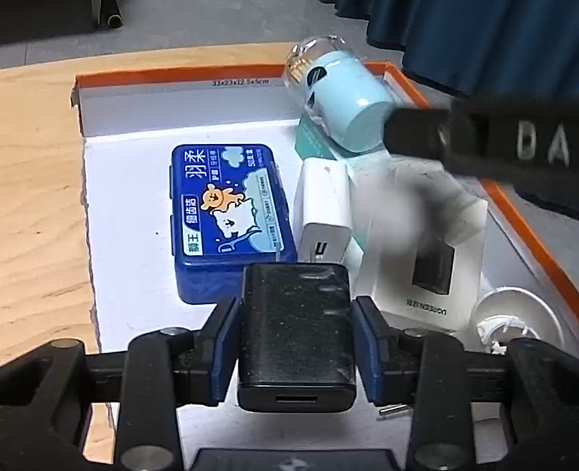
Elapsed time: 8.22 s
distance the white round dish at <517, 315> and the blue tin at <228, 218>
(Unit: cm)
Just about 14.6 cm.
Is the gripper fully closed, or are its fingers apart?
The gripper is not fully closed, as its fingers are apart with an object between them.
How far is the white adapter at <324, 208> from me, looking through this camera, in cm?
Roughly 25.0 cm.
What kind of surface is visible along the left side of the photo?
A light surface with a wood-grain appearance is visible there.
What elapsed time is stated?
The stated elapsed time is 8.22 s.
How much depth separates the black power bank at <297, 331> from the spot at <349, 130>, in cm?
The spot at <349, 130> sits 13.3 cm further back.
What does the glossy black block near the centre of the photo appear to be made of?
It appears to be made of hard plastic.
